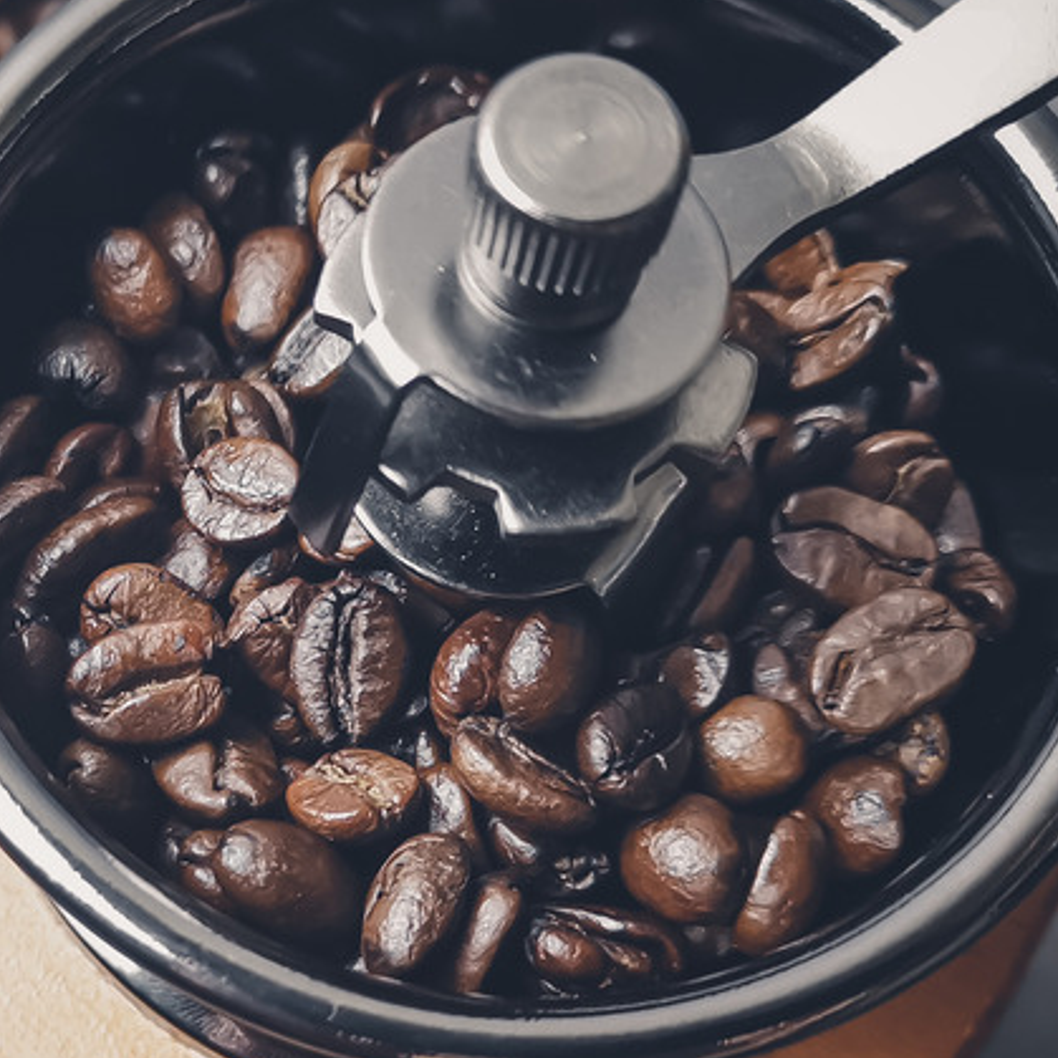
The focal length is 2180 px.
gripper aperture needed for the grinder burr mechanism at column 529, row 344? In reality, the grinder burr mechanism at column 529, row 344 is 0.030 m wide.
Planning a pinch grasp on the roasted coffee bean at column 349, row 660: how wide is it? The span of the roasted coffee bean at column 349, row 660 from edge to edge is 0.009 m.
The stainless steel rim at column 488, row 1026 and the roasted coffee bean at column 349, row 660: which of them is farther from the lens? Of the pair the stainless steel rim at column 488, row 1026 and the roasted coffee bean at column 349, row 660, the one farther out is the roasted coffee bean.
